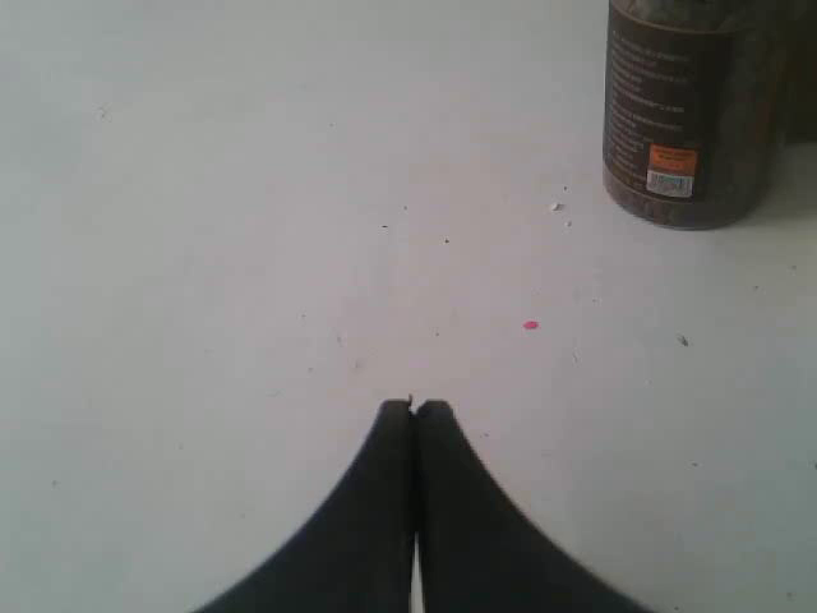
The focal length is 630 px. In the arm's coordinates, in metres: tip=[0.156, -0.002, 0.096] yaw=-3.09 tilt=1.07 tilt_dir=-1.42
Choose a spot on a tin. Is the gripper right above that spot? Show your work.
Tin: pixel (689, 107)
Going straight down, the gripper lands at: (472, 609)
Offset right in the image ≈ 0.101 m
Offset up in the image ≈ 0.158 m
Image right, in the arm's axes = (cos(yaw), sin(yaw)) = (cos(-3.09), sin(-3.09)) = (-0.999, -0.052)
Image up, in the arm's axes = (-sin(yaw), cos(yaw)) = (0.052, -0.999)
Move = offset right × image right + offset up × image up = 0.101 × (-0.999, -0.052) + 0.158 × (0.052, -0.999) = (-0.093, -0.163) m
Target = tip + move = (0.156, -0.002) + (-0.093, -0.163) = (0.063, -0.165) m
Distance to move = √((-0.093)² + (-0.163)²) = 0.188 m
Lined up (within 0.02 m)? 0.188 ≥ 0.02, so no
